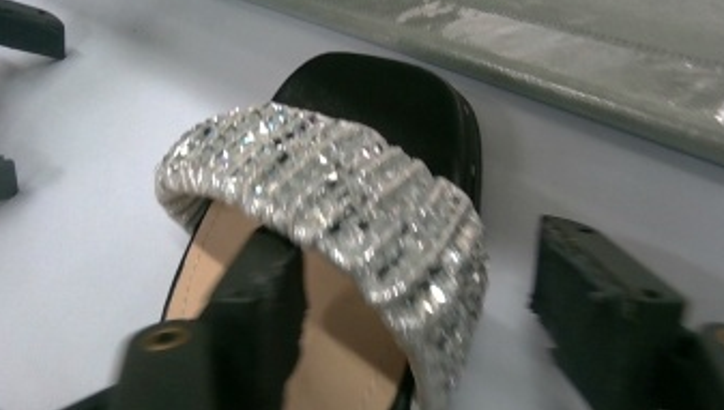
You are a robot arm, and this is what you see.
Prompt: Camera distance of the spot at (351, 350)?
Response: 93 mm

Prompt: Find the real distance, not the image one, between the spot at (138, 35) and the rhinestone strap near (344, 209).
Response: 224 mm

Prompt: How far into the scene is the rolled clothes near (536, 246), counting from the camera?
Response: no rolled clothes in view

